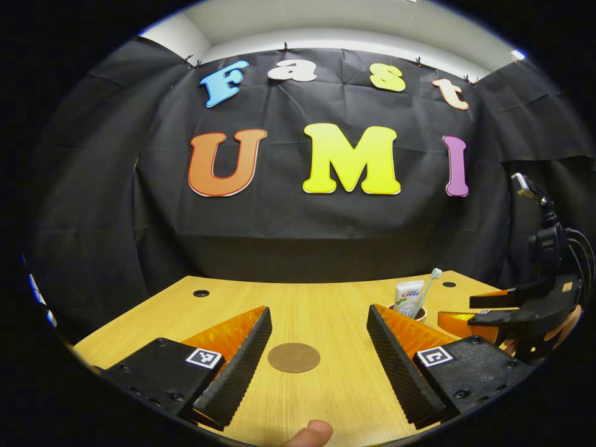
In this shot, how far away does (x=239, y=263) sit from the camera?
63.6cm

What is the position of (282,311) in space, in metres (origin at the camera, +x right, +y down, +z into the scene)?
(-0.044, 0.245, 0.446)

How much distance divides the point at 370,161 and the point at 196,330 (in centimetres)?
76.8

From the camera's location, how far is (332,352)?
283mm

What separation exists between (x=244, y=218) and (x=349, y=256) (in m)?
0.373

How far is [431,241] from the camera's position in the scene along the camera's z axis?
639 millimetres

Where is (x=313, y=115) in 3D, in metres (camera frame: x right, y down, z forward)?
(0.047, -0.464, 0.645)

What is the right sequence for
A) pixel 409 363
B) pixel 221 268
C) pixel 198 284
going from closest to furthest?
pixel 409 363 < pixel 198 284 < pixel 221 268

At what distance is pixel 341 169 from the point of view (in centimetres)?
64.2

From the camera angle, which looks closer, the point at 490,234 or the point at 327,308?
the point at 327,308

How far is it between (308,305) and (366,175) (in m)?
0.513

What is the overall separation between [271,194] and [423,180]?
1.834ft

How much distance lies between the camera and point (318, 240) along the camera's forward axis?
63.2cm

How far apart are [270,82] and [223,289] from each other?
92.3 cm

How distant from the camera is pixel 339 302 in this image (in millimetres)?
487

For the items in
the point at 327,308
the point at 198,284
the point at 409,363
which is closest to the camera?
the point at 409,363

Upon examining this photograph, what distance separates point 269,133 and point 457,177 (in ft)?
2.550

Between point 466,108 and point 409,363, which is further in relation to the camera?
point 466,108

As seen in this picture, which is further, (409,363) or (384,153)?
(384,153)

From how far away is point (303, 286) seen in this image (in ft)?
1.994

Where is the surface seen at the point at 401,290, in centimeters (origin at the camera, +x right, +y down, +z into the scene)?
(15.1, 11.4, 25.1)

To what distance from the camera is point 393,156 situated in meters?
0.645

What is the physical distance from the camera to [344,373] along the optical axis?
0.726 ft
